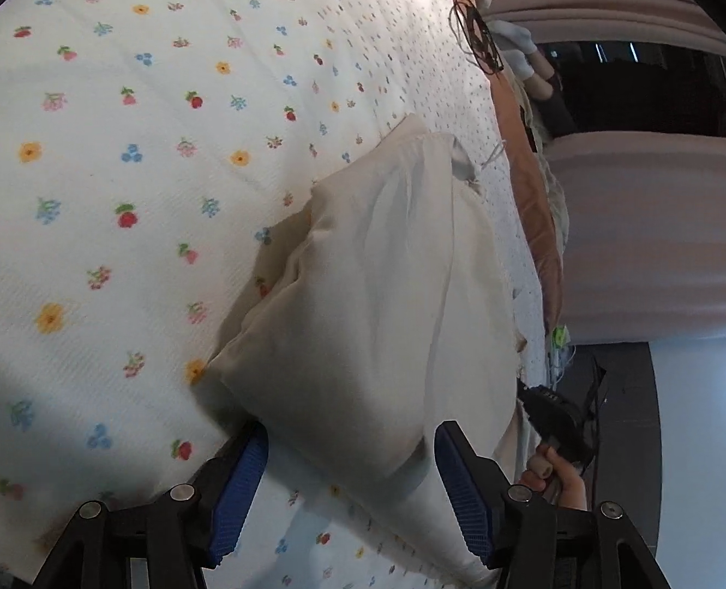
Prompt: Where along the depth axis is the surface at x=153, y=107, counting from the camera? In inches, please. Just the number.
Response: 3.0

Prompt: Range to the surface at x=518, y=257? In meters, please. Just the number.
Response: 0.647

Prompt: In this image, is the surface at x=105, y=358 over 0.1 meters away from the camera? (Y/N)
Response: N.

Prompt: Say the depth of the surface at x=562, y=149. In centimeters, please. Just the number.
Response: 123.7

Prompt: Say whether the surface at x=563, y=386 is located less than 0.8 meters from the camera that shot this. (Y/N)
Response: N.

